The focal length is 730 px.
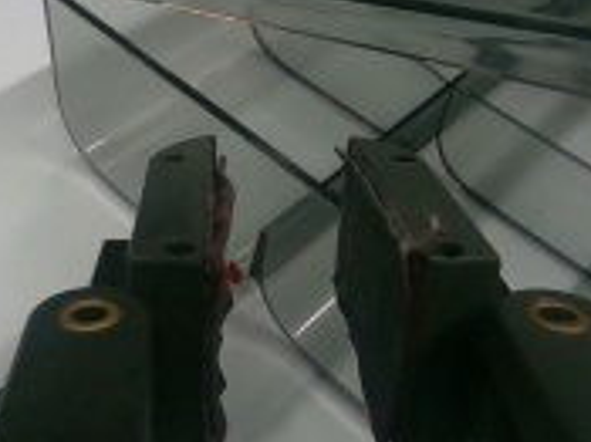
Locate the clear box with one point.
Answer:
(511,92)

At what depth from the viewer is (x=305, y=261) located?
13.7cm

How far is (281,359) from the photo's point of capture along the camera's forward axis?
0.143 m

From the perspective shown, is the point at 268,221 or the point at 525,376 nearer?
the point at 525,376

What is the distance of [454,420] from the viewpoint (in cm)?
8.2

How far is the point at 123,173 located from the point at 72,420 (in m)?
0.106

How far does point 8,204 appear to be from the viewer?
15.3 cm

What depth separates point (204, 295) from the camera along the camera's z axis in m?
0.077

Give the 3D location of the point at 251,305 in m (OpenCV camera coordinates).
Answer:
(-0.009, 0.017, 0.148)

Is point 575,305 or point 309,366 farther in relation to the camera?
point 309,366

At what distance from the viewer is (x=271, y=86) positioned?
7.33 inches

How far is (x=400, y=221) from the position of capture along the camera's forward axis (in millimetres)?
84

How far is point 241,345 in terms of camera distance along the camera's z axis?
14.3 centimetres

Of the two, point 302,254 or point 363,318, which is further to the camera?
point 302,254

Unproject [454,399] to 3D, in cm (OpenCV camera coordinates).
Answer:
(1.6, 1.9, 8.1)

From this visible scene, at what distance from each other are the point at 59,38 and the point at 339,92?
0.247 ft

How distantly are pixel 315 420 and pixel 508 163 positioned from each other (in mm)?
82
